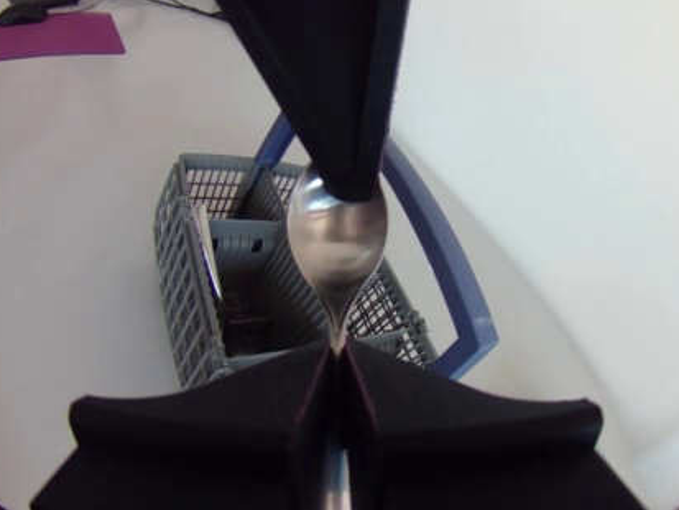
(1) Give me the direct distance from the basket @ (201, 250) to the spoon bowl @ (337, 242).
Solution: 15.3 centimetres
(2) Estimate the real-world distance between point (374, 32) and point (148, 37).
Solution: 77.7 centimetres
(3) Figure out whether the basket @ (201, 250) or the spoon bowl @ (337, 242) is nearer the camera.
Solution: the spoon bowl
(4) What's the camera depth reading for point (148, 37)?
Solution: 60.5 centimetres
(5) camera to point (270, 41) distance pls
Solution: 8.0 centimetres
(6) Depth to point (653, 208), please.
Solution: 50.7 centimetres
